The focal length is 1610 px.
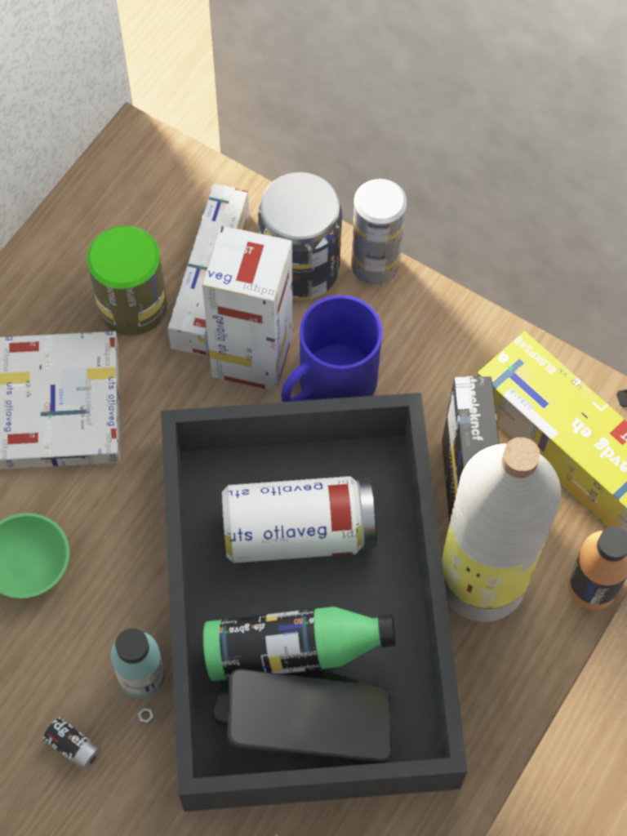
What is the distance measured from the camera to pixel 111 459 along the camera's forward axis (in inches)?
64.57

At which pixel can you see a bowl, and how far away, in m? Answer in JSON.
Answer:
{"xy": [31, 555], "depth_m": 1.603}

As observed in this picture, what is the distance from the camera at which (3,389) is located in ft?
5.433

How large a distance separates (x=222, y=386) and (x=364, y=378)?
16.3cm

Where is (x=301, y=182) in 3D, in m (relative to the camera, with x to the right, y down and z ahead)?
(-0.012, -0.241, 1.644)

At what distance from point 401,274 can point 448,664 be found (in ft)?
1.525

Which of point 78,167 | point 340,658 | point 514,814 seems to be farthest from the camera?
point 514,814

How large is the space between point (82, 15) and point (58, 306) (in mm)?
306

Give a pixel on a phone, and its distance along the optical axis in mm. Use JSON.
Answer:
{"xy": [309, 716], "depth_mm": 1493}

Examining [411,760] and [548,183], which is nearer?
[411,760]

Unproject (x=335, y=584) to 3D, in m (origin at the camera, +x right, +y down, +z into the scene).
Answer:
(0.022, 0.165, 1.594)

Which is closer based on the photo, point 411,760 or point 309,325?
point 411,760

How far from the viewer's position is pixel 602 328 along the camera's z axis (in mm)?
2038

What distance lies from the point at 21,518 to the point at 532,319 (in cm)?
81.4

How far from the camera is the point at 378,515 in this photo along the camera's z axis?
162.5 cm

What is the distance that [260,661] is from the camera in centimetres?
149.8

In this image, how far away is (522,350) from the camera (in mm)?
1630

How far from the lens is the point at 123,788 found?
1510mm

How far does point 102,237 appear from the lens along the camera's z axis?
64.38 inches
